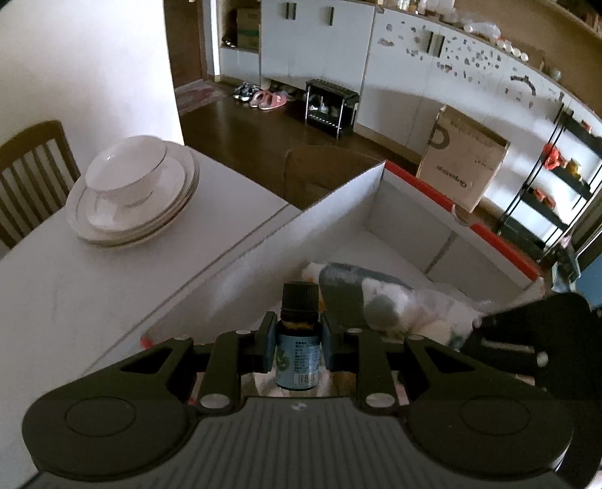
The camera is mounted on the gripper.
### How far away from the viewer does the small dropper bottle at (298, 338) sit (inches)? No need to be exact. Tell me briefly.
The small dropper bottle at (298, 338) sits about 5 inches away.

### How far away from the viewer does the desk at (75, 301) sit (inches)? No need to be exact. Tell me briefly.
The desk at (75, 301) sits about 11 inches away.

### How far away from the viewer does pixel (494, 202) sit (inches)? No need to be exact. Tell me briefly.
Pixel (494, 202) sits about 57 inches away.

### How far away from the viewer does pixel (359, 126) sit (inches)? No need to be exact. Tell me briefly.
Pixel (359, 126) sits about 73 inches away.

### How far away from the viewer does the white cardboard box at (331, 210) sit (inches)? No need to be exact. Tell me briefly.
The white cardboard box at (331, 210) sits about 10 inches away.

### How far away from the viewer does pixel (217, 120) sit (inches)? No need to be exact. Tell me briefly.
Pixel (217, 120) sits about 78 inches away.

